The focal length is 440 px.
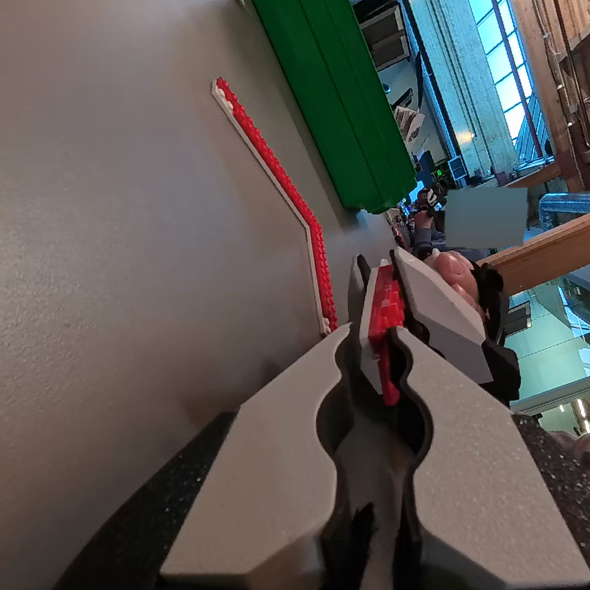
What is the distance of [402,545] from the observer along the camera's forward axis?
0.855 feet

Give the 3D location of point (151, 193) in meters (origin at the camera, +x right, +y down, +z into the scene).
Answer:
(-0.050, -0.035, 0.185)

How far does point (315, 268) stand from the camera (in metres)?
0.341

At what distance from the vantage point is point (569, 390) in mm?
2926

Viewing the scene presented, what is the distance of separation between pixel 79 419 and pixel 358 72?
550 millimetres

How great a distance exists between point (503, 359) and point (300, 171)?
0.307 meters

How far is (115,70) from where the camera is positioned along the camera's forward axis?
0.207 metres

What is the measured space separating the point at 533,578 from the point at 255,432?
0.058 meters

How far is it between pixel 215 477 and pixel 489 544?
1.92 inches

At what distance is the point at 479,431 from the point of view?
0.081 metres

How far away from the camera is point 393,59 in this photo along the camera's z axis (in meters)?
2.025

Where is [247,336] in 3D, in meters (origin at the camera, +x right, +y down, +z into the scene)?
(-0.019, 0.021, 0.199)

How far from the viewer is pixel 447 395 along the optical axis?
0.093 meters

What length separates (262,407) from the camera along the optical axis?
9.6cm

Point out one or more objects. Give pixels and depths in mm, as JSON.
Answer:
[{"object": "grey table", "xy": [51, 247], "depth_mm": 129}, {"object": "short red-and-white lego strip", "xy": [386, 304], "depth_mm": 152}, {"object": "green bin", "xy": [332, 78], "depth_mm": 575}, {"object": "long bent red-and-white lego strip", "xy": [282, 185], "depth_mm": 345}]
